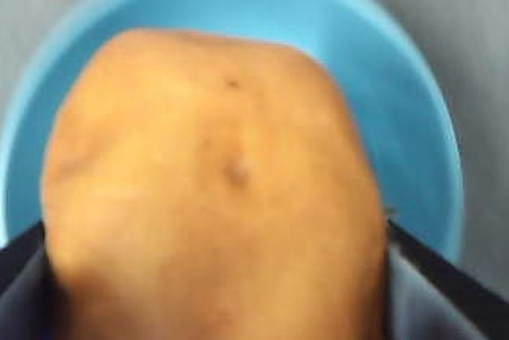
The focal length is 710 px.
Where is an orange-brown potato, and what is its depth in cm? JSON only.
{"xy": [211, 204], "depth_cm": 10.2}
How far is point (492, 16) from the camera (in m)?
0.237
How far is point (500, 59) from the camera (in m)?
0.234
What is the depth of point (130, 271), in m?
0.098
